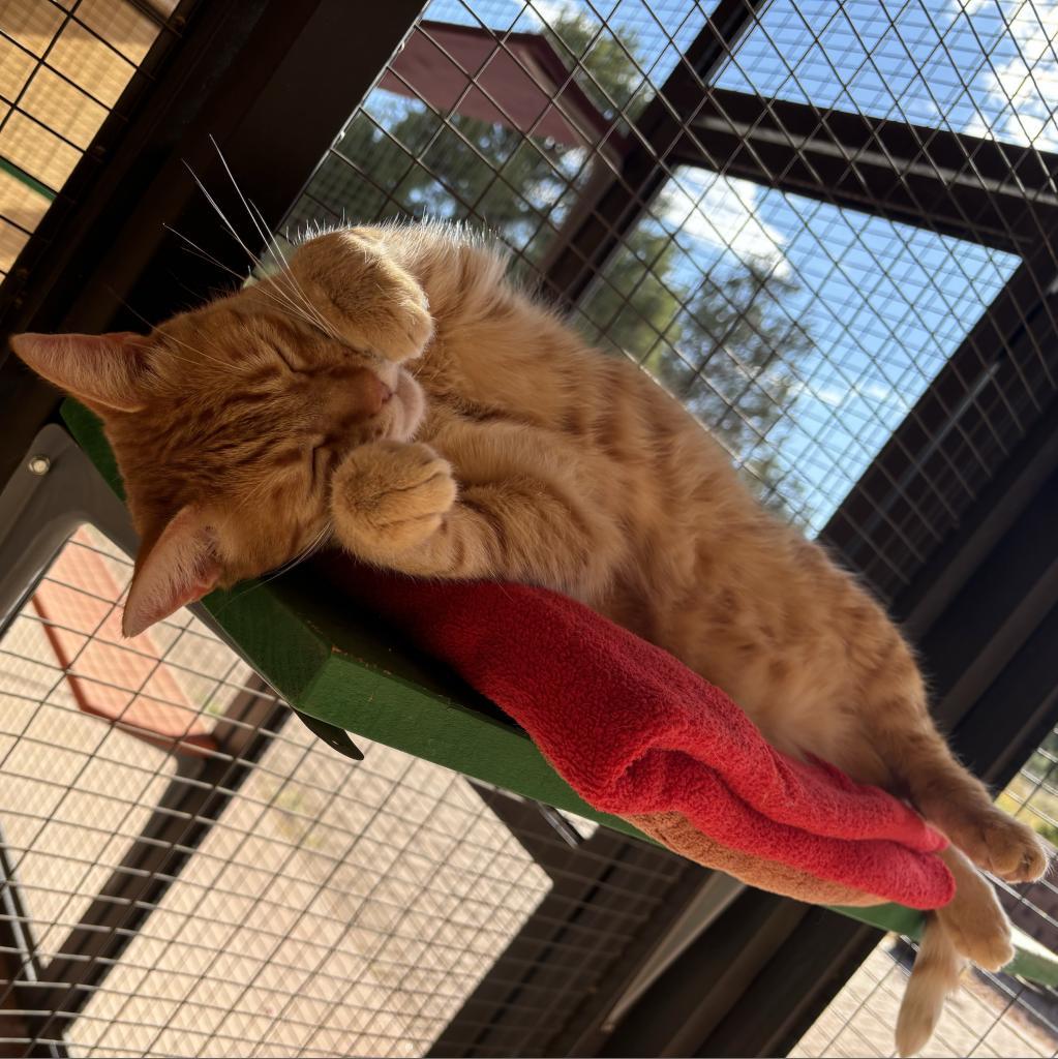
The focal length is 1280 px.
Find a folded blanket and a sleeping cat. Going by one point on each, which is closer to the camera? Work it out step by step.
Folded blanket: pixel (666, 745), depth ≈ 49.0 cm
Sleeping cat: pixel (516, 491), depth ≈ 60.0 cm
Compare the depths: 49.0 < 60.0
Closer: folded blanket
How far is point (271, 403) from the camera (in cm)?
56.9
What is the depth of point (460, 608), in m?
0.530
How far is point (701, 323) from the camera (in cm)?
85.7
